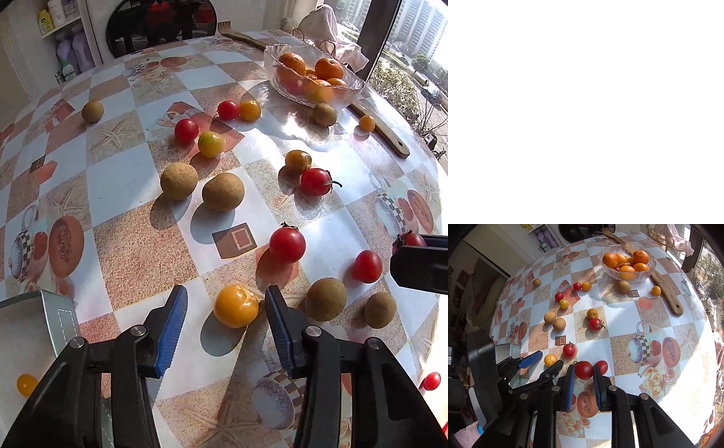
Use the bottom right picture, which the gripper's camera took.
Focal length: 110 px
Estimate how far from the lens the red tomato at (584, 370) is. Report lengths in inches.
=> 4in
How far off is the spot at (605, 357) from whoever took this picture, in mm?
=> 174mm
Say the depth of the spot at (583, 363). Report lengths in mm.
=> 116mm
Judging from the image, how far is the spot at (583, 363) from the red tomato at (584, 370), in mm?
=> 9mm
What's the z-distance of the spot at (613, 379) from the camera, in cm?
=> 16cm
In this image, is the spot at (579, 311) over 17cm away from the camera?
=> Yes
